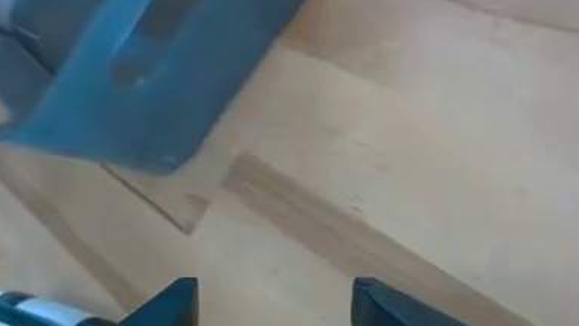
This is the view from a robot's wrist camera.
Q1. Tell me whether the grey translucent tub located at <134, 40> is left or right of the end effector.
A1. Left.

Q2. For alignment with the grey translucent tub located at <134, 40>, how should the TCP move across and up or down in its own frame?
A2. Left 43 mm, up 54 mm.

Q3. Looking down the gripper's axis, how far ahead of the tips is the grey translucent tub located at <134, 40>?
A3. 65 mm.

